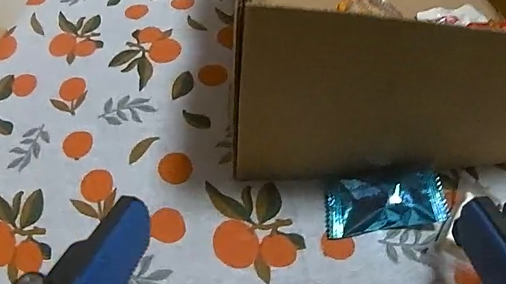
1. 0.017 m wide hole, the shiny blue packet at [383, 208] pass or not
no
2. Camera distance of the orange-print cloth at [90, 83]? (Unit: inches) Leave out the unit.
9.6
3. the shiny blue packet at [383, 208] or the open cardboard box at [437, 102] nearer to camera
open cardboard box
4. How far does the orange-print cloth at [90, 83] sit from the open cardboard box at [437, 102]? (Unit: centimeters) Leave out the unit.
22.6
